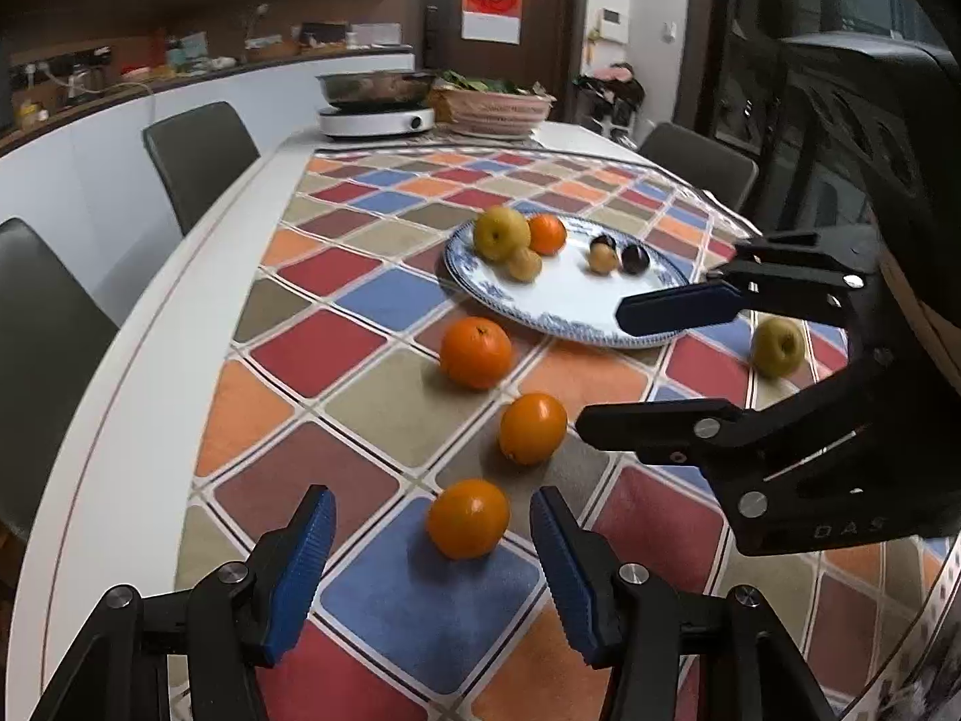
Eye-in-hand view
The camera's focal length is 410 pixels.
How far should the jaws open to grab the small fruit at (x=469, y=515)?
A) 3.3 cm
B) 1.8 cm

A

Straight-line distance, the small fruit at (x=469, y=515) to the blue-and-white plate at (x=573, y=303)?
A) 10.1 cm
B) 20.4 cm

B

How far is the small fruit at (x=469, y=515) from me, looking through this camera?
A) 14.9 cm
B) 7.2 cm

A

